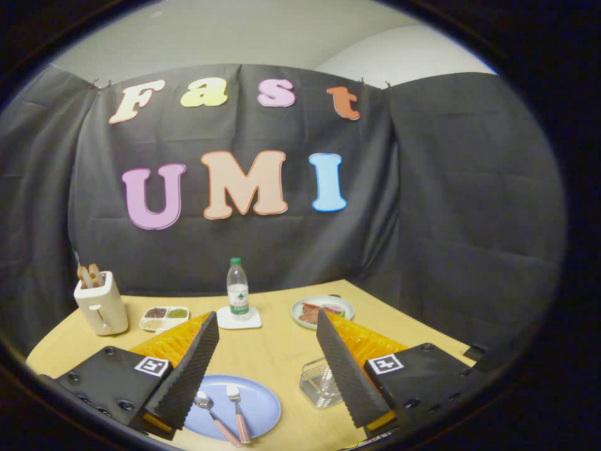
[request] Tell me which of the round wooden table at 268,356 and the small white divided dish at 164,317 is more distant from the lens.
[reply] My answer is the small white divided dish.
